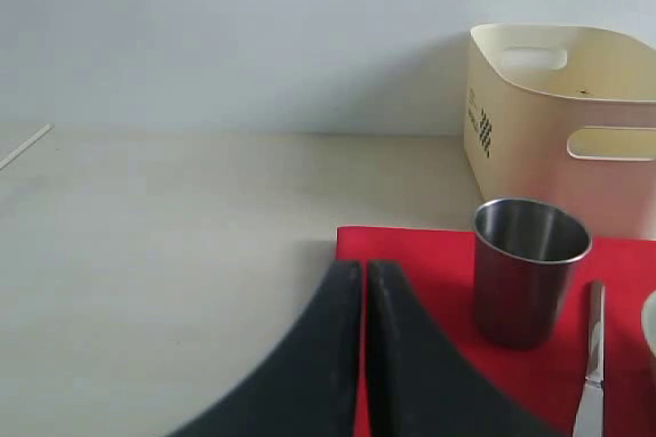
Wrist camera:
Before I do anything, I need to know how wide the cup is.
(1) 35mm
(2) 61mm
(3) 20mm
2
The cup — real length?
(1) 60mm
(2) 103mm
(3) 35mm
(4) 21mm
2
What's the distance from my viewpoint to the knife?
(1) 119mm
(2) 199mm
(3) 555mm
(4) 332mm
4
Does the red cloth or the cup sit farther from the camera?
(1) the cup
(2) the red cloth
1
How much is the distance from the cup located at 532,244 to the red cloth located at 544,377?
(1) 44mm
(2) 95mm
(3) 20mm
2
